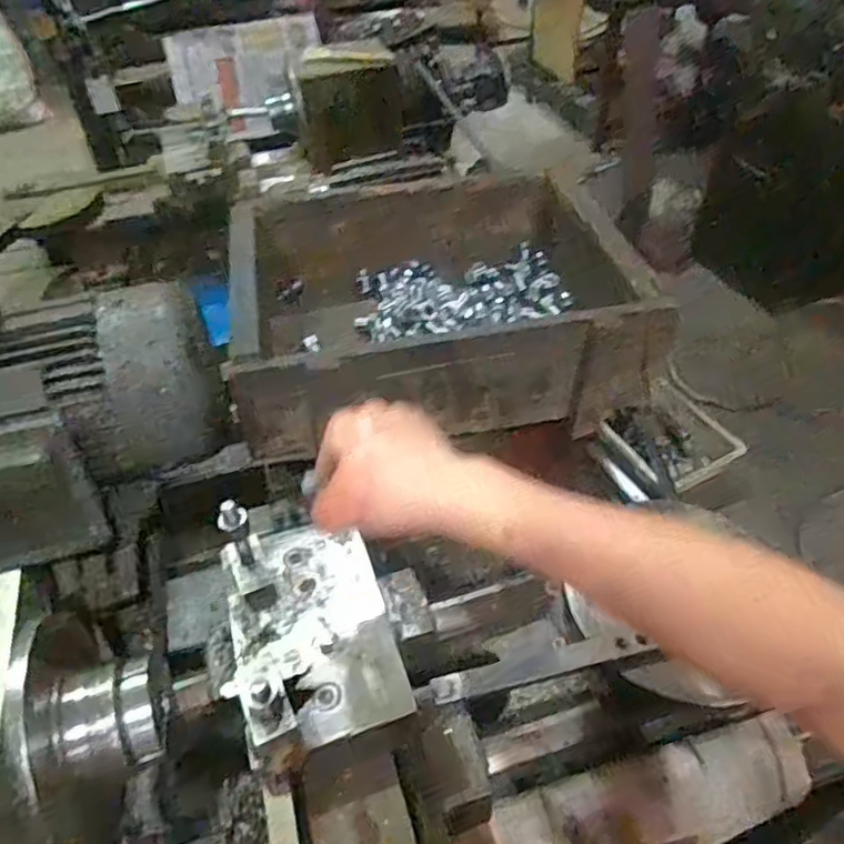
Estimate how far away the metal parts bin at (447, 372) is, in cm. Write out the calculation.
Edges: (230, 352), (678, 312)
Actual span ≈ 49.5 cm
Span in the image = √((678 - 230)² + (352 - 312)²) = 450 px
Focal length ≈ 680 px
Distance from the camera = focal length × actual span / span in the image = 680 × 49.5 / 450 = 74.8 cm
